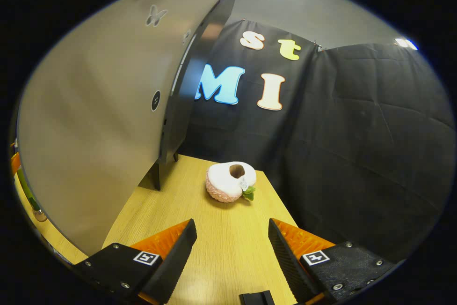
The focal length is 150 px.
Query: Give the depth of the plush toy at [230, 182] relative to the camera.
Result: 17.3 in.
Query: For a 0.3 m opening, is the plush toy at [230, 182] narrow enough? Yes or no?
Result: Yes.
